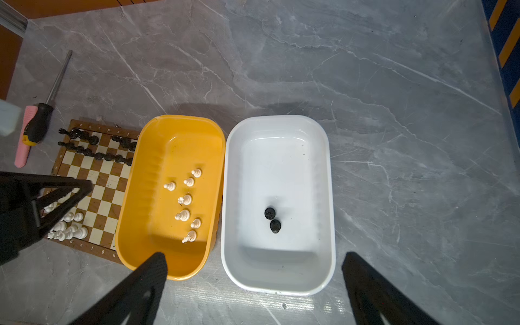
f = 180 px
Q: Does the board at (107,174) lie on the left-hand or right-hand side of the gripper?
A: left
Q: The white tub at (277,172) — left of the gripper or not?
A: no
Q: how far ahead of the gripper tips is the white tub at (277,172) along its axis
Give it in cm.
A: roughly 23.4cm
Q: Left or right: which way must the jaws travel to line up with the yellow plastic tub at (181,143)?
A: left
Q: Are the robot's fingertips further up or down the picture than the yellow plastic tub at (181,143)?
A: down
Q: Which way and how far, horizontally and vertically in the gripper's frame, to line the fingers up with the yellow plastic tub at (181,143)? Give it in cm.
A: left 14.7cm; down 6.3cm
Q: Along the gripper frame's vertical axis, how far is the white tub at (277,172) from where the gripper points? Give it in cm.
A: down 9.2cm
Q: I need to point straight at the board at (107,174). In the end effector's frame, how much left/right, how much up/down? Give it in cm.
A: left 30.2cm; down 11.5cm
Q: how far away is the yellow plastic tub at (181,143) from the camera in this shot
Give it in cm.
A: roughly 38.4cm
